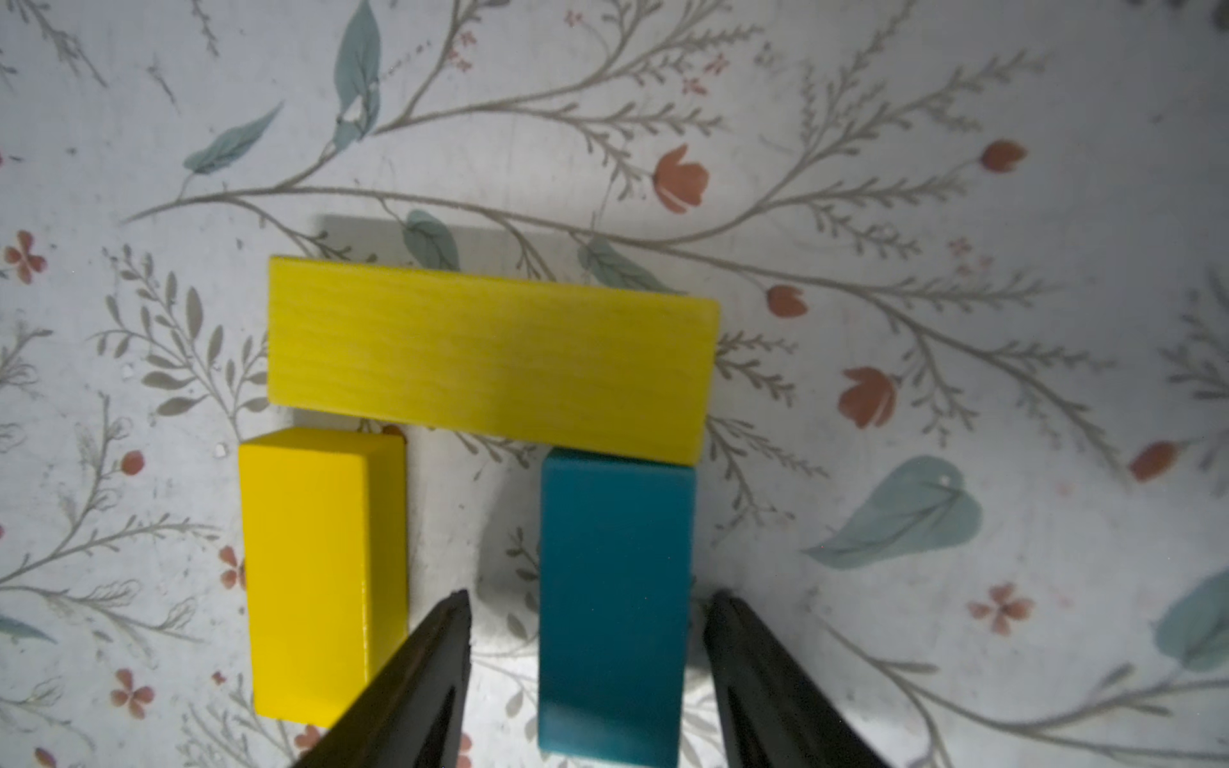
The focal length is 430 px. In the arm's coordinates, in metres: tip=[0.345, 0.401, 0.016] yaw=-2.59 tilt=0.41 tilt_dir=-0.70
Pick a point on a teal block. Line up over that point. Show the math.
Teal block: at (615, 598)
Where the gripper would land: (599, 621)
Offset right in the image ≈ 0.005 m
Offset up in the image ≈ 0.011 m
Image right, in the arm's axes = (cos(yaw), sin(yaw)) = (cos(-2.59), sin(-2.59)) = (-0.852, -0.524)
Image up, in the arm's axes = (-sin(yaw), cos(yaw)) = (0.524, -0.852)
Move = offset right × image right + offset up × image up = 0.005 × (-0.852, -0.524) + 0.011 × (0.524, -0.852) = (0.002, -0.012) m
New position = tip + move = (0.345, 0.401) + (0.002, -0.012) = (0.347, 0.389) m
Distance to move = √(0.002² + (-0.012)²) = 0.012 m
Lined up already (within 0.02 m)? 0.012 < 0.02, so yes
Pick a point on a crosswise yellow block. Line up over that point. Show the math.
Crosswise yellow block: at (492, 351)
Where the gripper would land: (599, 621)
Offset right in the image ≈ -0.018 m
Offset up in the image ≈ 0.056 m
Image right, in the arm's axes = (cos(yaw), sin(yaw)) = (cos(-2.59), sin(-2.59)) = (-0.852, -0.524)
Image up, in the arm's axes = (-sin(yaw), cos(yaw)) = (0.524, -0.852)
Move = offset right × image right + offset up × image up = -0.018 × (-0.852, -0.524) + 0.056 × (0.524, -0.852) = (0.045, -0.038) m
New position = tip + move = (0.345, 0.401) + (0.045, -0.038) = (0.390, 0.363) m
Distance to move = √(0.045² + (-0.038)²) = 0.059 m
Lined up already (within 0.02 m)? 0.059 ≥ 0.02, so no
